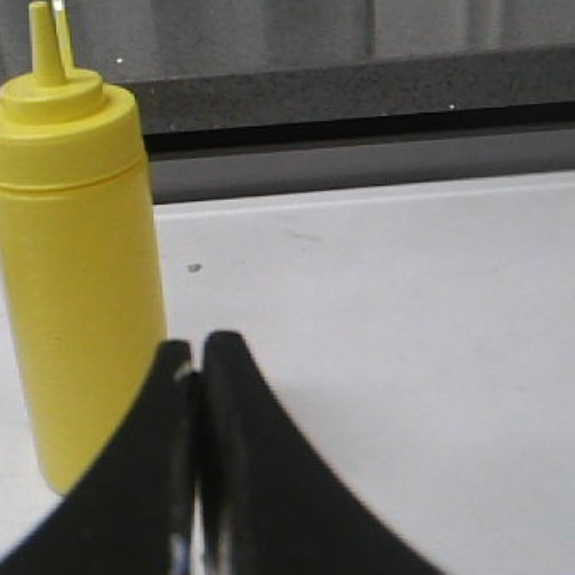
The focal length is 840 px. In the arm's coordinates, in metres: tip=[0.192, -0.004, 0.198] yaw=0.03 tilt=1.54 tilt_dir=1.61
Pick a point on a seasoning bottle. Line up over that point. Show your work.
Seasoning bottle: at (72, 275)
Going straight down, the gripper lands: below the image
Offset right in the image ≈ -0.058 m
Offset up in the image ≈ 0.170 m
Image right, in the arm's axes = (cos(yaw), sin(yaw)) = (cos(0.03), sin(0.03)) = (1.000, 0.030)
Image up, in the arm's axes = (-sin(yaw), cos(yaw)) = (-0.030, 1.000)
Move = offset right × image right + offset up × image up = -0.058 × (1.000, 0.030) + 0.170 × (-0.030, 1.000) = (-0.063, 0.168) m
New position = tip + move = (0.192, -0.004) + (-0.063, 0.168) = (0.129, 0.164) m
Distance to move = √((-0.063)² + 0.168²) = 0.179 m
Lined up to begin with (within 0.02 m)? 0.179 ≥ 0.02, so no
